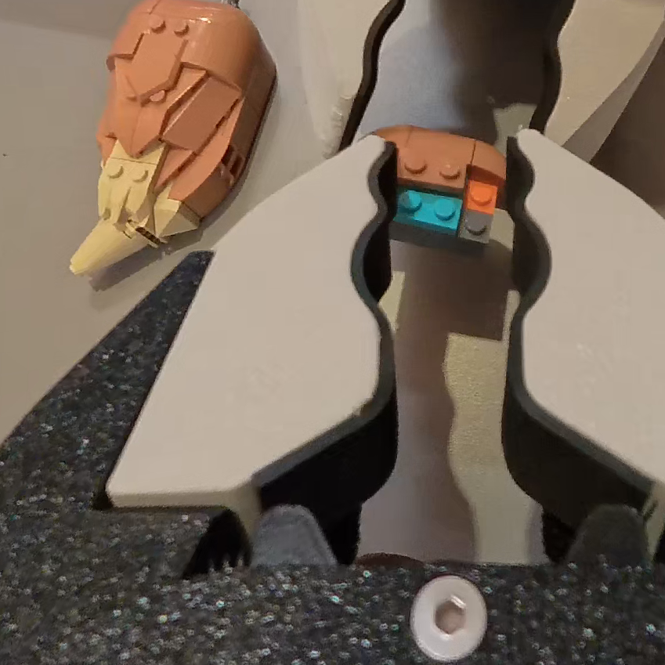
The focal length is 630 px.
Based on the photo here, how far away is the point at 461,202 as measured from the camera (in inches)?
5.57

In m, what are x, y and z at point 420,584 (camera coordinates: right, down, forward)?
(0.008, 0.020, 0.057)

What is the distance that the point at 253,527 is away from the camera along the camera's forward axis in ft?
0.237

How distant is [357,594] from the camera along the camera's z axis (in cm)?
5.8

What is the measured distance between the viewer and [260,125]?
0.226 metres

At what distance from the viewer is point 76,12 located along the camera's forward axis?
25.2 centimetres

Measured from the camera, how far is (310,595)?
0.192ft

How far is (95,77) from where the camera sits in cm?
24.4

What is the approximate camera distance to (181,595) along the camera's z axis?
6.1 cm

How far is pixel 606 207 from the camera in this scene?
0.094 metres
